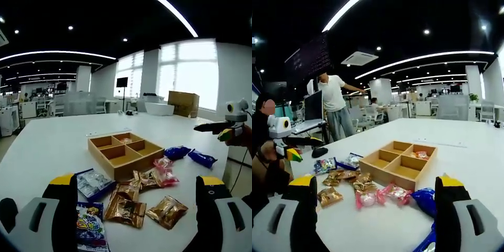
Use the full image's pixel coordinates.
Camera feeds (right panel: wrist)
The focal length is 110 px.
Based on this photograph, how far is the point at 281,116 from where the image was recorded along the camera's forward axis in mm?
1170

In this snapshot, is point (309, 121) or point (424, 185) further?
point (309, 121)

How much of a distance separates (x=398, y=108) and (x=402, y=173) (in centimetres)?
317.7

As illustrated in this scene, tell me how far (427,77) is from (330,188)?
6.546 metres

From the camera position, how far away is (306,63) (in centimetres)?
66.0

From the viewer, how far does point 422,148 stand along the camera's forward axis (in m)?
0.403

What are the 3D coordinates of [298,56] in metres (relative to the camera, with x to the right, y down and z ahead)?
(-0.698, -0.623, 0.643)

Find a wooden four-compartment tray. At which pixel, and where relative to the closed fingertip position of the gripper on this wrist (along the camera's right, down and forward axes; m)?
(382, 174), offset (0.004, 0.078, 0.163)

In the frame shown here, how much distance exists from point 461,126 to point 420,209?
76.1 cm

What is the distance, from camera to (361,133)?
0.882 meters

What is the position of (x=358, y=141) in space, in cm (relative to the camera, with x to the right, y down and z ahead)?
(-12.3, 9.6, 69.9)

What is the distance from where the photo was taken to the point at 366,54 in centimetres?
275.2

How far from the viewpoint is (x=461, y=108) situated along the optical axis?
1019mm

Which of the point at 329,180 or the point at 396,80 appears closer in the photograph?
the point at 329,180

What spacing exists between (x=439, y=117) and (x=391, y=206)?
1351 millimetres

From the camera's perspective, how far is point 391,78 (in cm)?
582.4

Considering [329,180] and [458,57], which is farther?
[458,57]

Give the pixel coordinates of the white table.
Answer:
(482, 157)

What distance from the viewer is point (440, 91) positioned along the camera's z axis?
5134mm

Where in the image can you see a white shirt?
(334, 102)
